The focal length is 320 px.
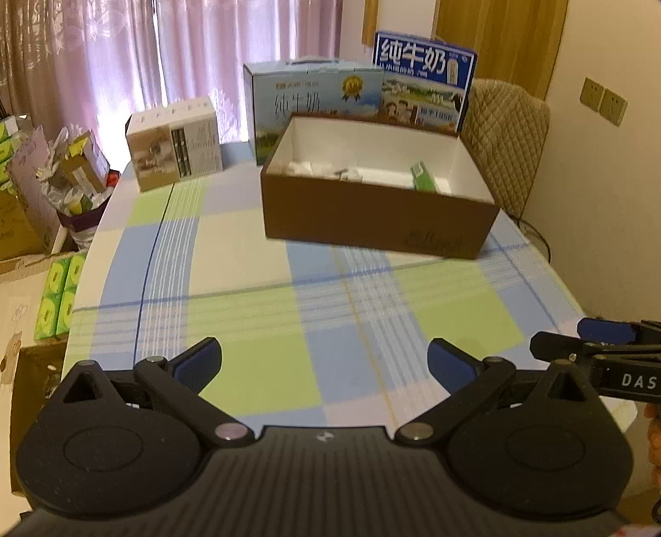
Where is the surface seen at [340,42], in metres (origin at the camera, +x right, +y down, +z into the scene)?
(0.051, -1.072, 1.231)

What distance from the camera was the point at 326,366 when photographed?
359 mm

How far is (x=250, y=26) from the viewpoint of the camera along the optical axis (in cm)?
112.7

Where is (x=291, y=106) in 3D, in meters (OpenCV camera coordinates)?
(-0.076, -0.319, 0.566)

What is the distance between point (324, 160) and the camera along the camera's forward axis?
648 mm

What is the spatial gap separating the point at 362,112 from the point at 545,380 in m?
0.67

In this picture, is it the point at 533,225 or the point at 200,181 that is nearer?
the point at 200,181

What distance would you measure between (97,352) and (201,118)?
44.4 cm

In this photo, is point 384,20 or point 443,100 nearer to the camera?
point 443,100

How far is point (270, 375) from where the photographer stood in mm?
345

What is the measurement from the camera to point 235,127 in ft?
4.86

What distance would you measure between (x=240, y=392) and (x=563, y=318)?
19.50 inches

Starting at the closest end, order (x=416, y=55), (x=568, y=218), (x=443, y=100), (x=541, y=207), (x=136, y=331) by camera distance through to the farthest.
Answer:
(x=136, y=331) < (x=416, y=55) < (x=443, y=100) < (x=568, y=218) < (x=541, y=207)

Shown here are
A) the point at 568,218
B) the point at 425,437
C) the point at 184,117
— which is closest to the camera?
the point at 425,437

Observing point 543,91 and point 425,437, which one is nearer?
point 425,437

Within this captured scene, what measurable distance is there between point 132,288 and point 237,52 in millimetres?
1351

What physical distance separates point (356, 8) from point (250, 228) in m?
1.10

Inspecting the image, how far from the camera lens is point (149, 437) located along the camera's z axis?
0.05m

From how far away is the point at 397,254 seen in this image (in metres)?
0.49

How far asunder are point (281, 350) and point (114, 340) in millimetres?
232

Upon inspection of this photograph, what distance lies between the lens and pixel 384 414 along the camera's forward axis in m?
0.32

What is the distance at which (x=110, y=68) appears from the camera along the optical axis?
999 millimetres

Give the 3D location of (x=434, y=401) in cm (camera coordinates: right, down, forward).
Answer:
(12.1, 15.4, 33.0)
